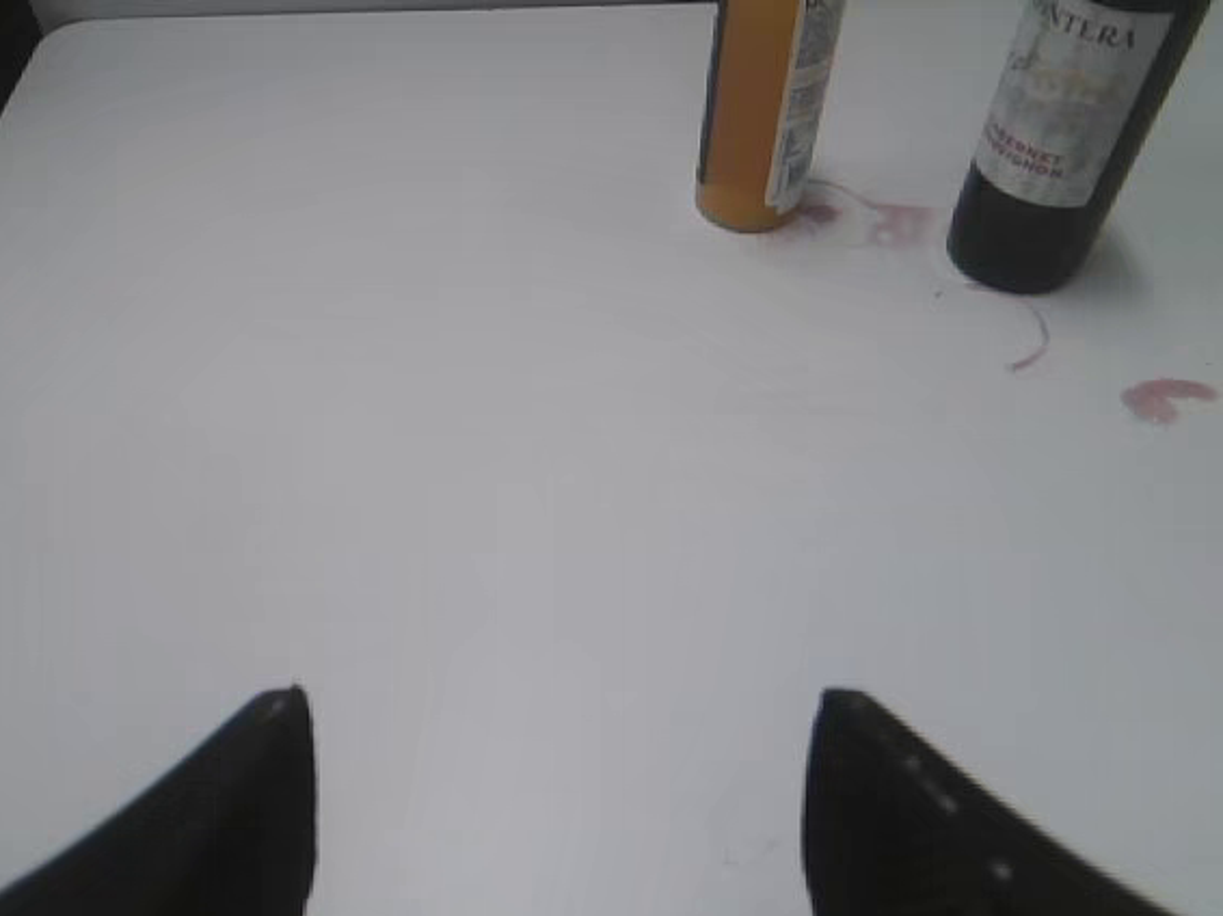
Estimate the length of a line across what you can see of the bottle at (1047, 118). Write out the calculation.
Real size ≈ 5.7 cm
Endpoints: (997, 94), (1131, 159)
Size in pixels = √((1131 - 997)² + (159 - 94)²) = 149 px
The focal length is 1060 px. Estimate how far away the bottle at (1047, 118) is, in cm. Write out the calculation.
Distance from the camera = focal length × real size / size in pixels = 1060 × 5.7 / 149 = 40.6 cm
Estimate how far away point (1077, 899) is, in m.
0.08
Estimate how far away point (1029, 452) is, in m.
0.41
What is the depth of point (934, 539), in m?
0.39
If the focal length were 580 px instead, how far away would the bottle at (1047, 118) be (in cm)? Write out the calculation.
Distance from the camera = focal length × real size / size in pixels = 580 × 5.7 / 149 = 22.2 cm
